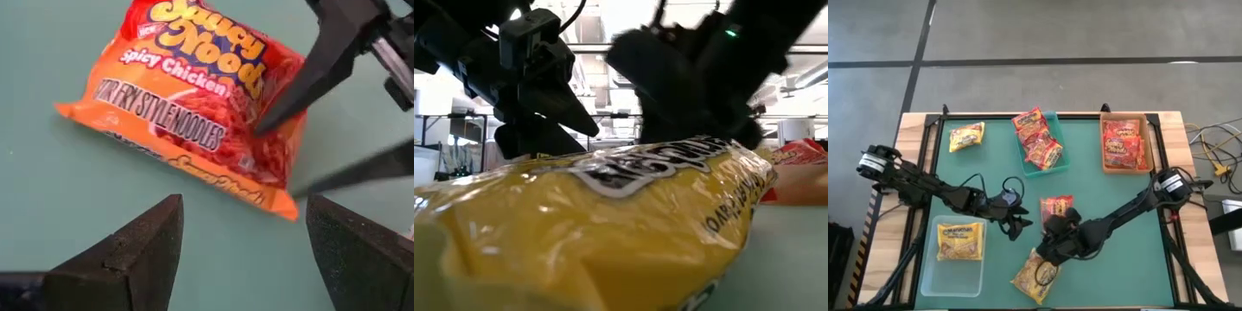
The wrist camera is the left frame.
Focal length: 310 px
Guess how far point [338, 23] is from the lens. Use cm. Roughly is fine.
approximately 15 centimeters
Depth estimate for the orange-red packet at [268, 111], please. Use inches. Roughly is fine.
approximately 7 inches
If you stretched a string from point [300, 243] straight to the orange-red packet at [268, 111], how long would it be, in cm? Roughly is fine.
approximately 9 centimeters
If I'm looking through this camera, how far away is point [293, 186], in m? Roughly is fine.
approximately 0.22 meters
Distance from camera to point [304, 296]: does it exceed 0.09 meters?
yep
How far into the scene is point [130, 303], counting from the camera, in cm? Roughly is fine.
approximately 6 centimeters
